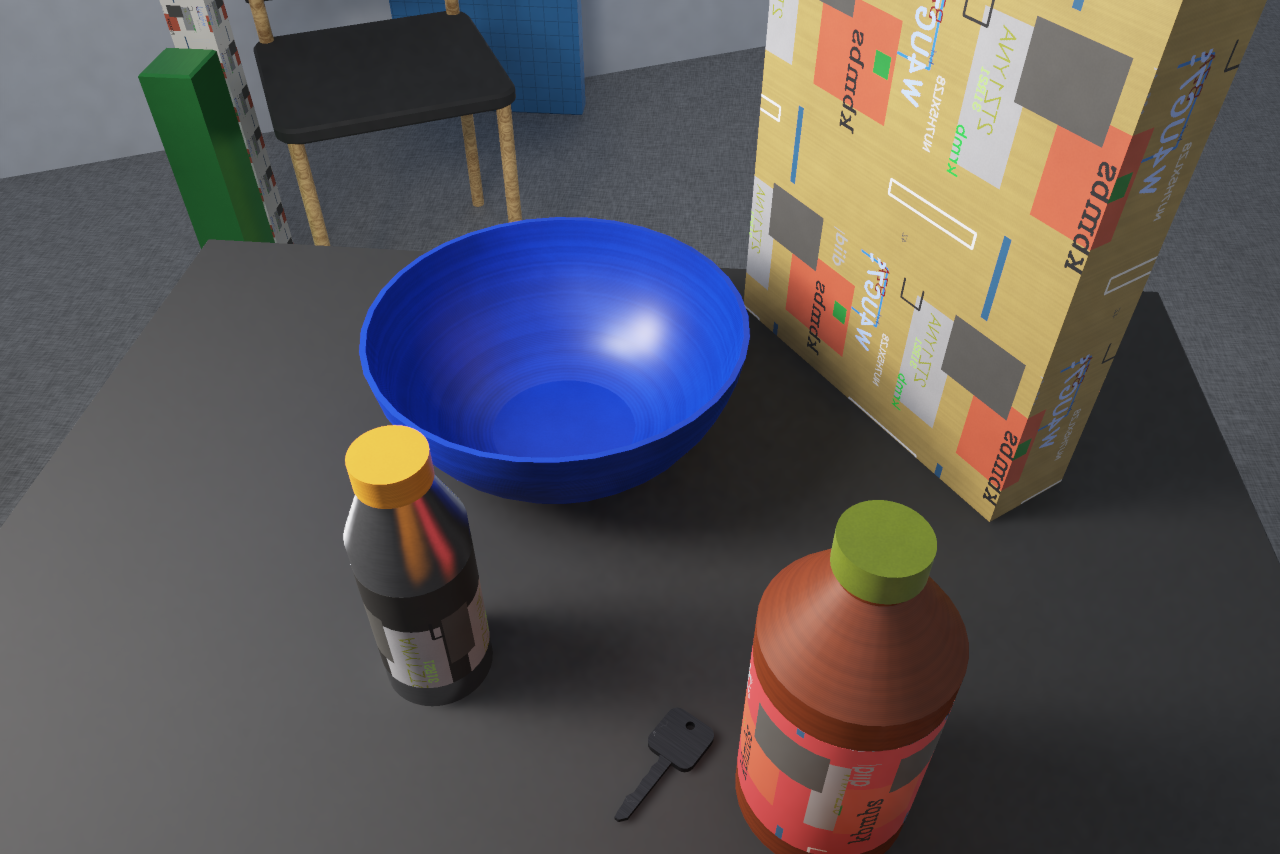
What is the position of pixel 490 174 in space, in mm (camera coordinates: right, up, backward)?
(-376, 635, -2523)

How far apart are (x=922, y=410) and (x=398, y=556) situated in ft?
0.946

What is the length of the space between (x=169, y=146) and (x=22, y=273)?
0.848 meters

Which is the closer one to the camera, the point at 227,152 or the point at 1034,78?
the point at 1034,78

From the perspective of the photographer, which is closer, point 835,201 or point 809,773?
point 809,773

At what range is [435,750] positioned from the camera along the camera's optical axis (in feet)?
1.392

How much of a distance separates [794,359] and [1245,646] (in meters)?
0.274

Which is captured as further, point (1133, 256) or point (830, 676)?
point (1133, 256)

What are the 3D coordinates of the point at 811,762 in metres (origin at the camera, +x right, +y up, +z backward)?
(0.057, -0.112, -0.335)

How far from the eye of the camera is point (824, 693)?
0.312 m

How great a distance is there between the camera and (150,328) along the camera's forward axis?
629 millimetres

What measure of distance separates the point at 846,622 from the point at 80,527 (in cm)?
40.5

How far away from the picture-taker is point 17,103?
241.8cm

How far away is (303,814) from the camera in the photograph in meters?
0.405

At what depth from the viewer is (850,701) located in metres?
0.309

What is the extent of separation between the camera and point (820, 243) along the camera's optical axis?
0.547 m

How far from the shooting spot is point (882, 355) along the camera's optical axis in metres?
0.537

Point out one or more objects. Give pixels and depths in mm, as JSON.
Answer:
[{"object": "bottle", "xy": [415, 569], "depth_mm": 374}, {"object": "bowl", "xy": [556, 355], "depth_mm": 593}]
